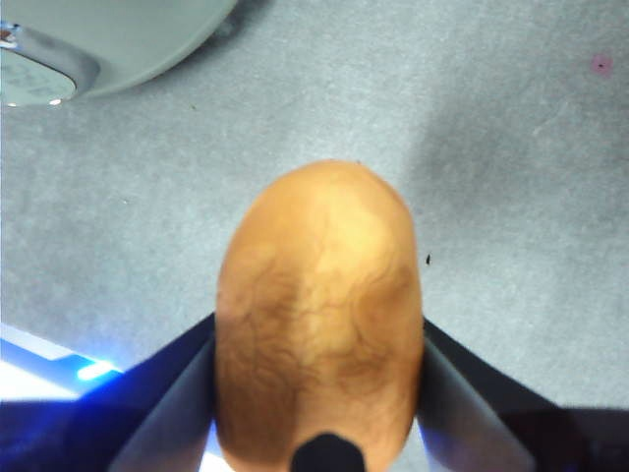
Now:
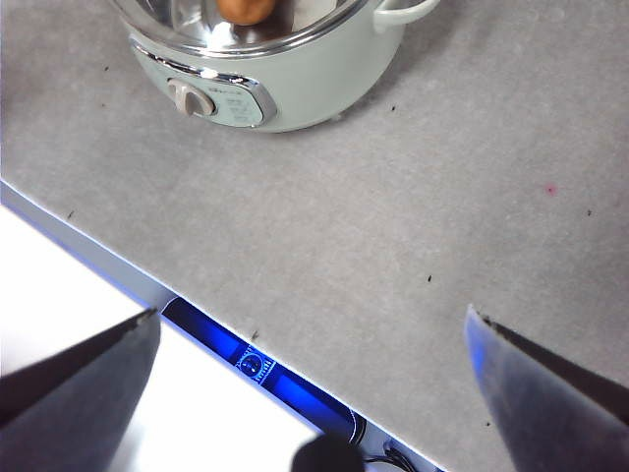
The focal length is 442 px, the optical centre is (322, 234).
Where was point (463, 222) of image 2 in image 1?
[464, 157]
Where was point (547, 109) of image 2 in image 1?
out of view
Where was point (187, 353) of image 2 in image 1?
hidden
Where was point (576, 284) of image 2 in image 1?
out of view
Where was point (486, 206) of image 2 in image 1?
[498, 120]
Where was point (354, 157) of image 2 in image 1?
[270, 93]
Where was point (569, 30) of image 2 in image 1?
out of view
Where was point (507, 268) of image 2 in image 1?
[548, 216]
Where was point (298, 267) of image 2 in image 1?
hidden
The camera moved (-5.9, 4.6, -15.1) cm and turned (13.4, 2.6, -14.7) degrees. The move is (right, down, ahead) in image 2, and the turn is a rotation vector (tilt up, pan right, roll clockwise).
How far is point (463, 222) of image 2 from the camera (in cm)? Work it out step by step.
In image 1: (464, 157)
Lens distortion: small
With the camera's turn undone = (464, 157) rotated by (-13.4, -2.6, 14.7) degrees = (443, 296)
Shift in y = 296 − 222 = 74 px
Pixels from centre = 296 − 234 = 62 px
Depth = (focal length × move down − pixels from centre × move ahead) / shift = (442 × 4.6 − 62 × (-15.1)) / 74 = (2033.2 − (-936.2)) / 74 = 2969.4 / 74 = 40.1 cm
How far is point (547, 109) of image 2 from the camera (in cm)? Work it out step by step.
In image 1: out of view, so can't triangulate
Depth by eye ≈ 41.4 cm
